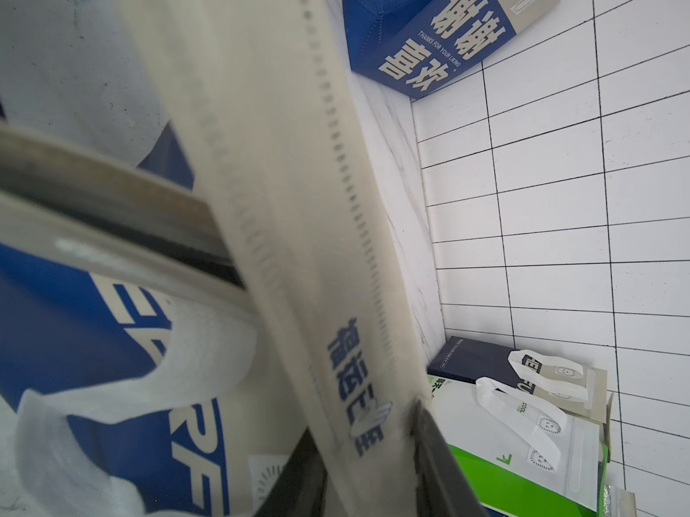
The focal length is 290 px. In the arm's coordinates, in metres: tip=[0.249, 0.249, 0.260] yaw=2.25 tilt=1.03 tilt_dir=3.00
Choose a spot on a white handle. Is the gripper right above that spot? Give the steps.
White handle: pixel (488, 399)
Where the gripper would land: (373, 427)
Error right in the picture ≈ 0.391 m
Error up in the picture ≈ -0.083 m (measured parallel to the ground, though from here the point appears above the landing spot)
Picture right, in the arm's axes = (cos(yaw), sin(yaw)) = (cos(2.25), sin(2.25)) = (-0.628, 0.778)
Picture up, in the arm's axes = (-sin(yaw), cos(yaw)) = (-0.778, -0.628)
Move = error right × picture right + error up × picture up = 0.391 × (-0.628, 0.778) + (-0.083) × (-0.778, -0.628) = (-0.181, 0.356) m
Target = tip + move = (0.249, 0.249) + (-0.181, 0.356) = (0.068, 0.605) m
Distance to move = √((-0.181)² + 0.356²) = 0.399 m
Lined up (within 0.02 m)? 0.399 ≥ 0.02, so no
